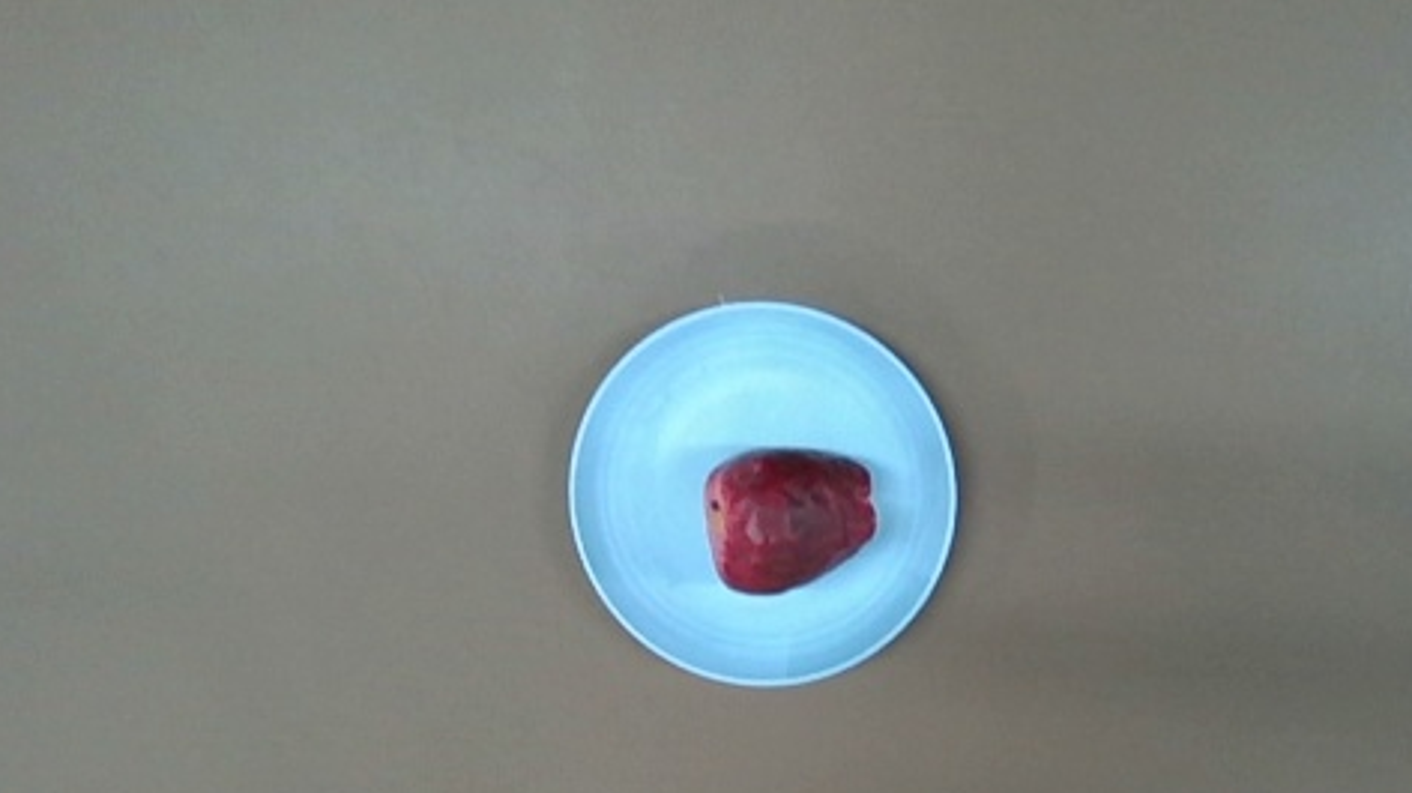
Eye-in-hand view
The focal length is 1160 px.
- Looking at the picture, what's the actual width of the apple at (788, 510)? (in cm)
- approx. 8.3 cm
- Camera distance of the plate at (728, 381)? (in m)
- approx. 0.603 m
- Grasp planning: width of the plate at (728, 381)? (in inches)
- approx. 7.9 in
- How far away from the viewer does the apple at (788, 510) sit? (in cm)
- approx. 54.8 cm
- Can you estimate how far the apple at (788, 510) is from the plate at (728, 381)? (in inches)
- approx. 3.7 in
